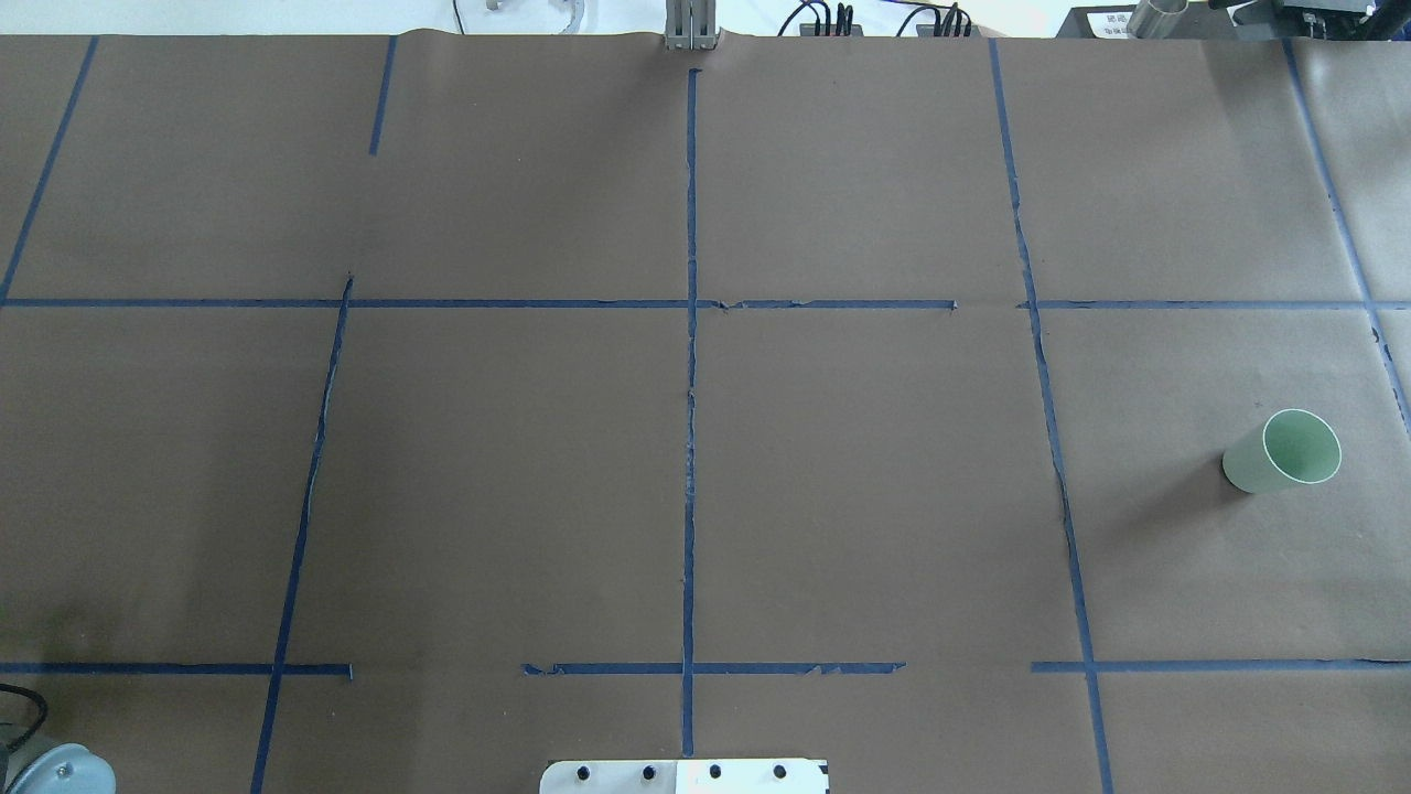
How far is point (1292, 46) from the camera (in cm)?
103.4
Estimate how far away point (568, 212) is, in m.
0.939
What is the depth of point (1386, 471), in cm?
83.0
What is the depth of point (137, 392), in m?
0.854
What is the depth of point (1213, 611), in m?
0.781
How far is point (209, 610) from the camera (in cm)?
76.6
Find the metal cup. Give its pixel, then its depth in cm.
(1152, 19), 107.6 cm
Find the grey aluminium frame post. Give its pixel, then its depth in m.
(689, 24), 0.994 m
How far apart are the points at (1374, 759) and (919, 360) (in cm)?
56.9
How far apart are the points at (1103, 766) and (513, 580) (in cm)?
59.9
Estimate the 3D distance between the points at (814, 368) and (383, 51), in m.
0.714
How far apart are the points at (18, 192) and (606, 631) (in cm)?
89.6
